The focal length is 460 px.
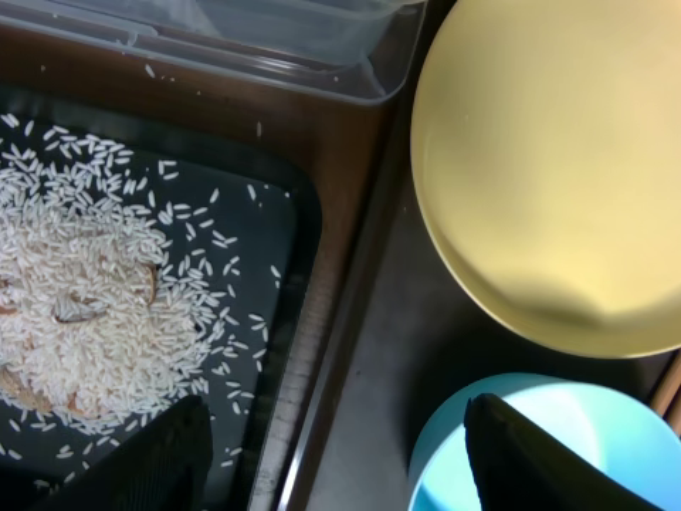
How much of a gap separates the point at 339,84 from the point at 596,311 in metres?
0.160

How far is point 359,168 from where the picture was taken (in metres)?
0.209

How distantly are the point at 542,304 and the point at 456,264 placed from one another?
51 millimetres

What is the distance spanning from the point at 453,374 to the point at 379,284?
5.6 centimetres

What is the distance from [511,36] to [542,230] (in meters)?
0.088

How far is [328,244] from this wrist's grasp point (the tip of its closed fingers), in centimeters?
12.2

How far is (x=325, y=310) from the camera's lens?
0.700ft

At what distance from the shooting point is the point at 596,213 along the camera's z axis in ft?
0.708

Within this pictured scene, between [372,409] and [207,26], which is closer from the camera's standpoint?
[207,26]

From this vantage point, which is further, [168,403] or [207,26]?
[168,403]

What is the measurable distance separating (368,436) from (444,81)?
0.164 meters

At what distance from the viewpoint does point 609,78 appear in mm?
210

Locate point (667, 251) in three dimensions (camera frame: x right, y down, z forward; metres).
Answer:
(0.156, -0.002, 0.219)

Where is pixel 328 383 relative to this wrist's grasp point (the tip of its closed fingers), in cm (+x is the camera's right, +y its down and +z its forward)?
(-0.4, 2.6, 12.1)

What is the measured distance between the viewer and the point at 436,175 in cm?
20.5

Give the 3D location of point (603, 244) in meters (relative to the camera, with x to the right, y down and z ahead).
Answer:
(0.124, -0.005, 0.217)

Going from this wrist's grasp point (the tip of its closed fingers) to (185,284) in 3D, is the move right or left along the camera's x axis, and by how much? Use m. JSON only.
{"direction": "left", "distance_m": 0.068}

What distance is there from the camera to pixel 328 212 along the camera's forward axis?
210 mm

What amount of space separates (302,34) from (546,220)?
13.8 centimetres

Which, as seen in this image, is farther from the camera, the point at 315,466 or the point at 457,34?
the point at 315,466

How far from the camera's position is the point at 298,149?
20.7cm

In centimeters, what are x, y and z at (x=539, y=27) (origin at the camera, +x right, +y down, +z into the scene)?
(8.9, -10.1, 20.4)

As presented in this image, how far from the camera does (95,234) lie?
0.659ft

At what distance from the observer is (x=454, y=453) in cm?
22.0

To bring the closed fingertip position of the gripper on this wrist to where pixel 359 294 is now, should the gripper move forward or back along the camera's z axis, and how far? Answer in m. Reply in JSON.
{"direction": "forward", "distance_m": 0.118}
